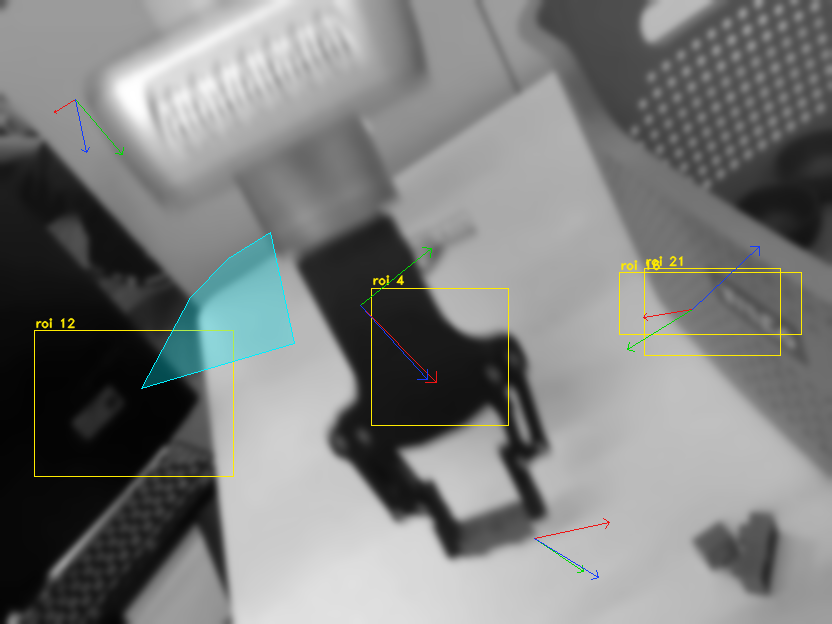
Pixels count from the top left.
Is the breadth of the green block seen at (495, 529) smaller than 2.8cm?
Yep

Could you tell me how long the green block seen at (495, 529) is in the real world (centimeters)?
3.6cm

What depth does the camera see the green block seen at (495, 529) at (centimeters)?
37.6cm

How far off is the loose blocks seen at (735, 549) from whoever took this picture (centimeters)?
34.3cm

